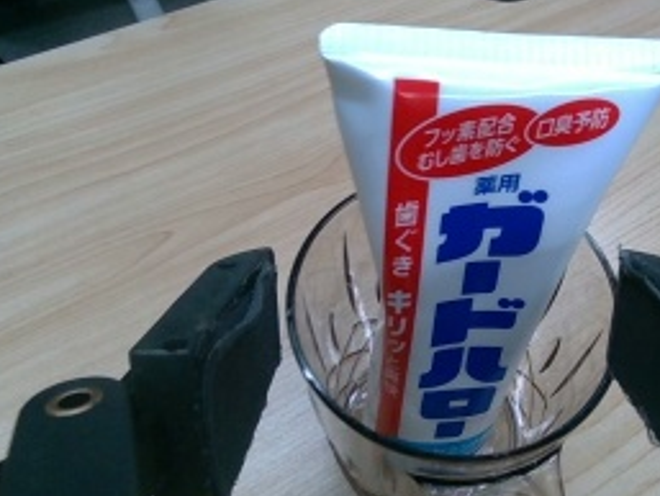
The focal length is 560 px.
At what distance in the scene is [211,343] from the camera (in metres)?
0.073

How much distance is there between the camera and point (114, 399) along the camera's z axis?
0.068 meters

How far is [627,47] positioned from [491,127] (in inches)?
1.04

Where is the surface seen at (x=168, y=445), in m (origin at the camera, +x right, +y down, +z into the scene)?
(-0.020, 0.025, 0.072)

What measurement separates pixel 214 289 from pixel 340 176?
0.674ft

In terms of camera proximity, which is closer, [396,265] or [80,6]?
[396,265]

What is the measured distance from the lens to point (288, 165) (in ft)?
0.959

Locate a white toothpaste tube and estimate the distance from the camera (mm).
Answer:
(491,206), 101 mm

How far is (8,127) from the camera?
324 millimetres

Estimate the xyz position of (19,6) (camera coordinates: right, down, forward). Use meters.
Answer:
(-0.819, -0.642, 1.590)

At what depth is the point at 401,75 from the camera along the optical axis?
89 millimetres

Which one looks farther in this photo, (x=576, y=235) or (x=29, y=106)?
(x=29, y=106)

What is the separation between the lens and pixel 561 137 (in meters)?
0.093

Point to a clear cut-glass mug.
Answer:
(330,335)

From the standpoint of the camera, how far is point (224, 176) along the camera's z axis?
291mm

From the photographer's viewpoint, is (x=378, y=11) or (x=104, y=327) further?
(x=378, y=11)

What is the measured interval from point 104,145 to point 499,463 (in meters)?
0.270

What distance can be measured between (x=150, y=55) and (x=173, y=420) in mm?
328

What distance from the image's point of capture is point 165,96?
1.083ft
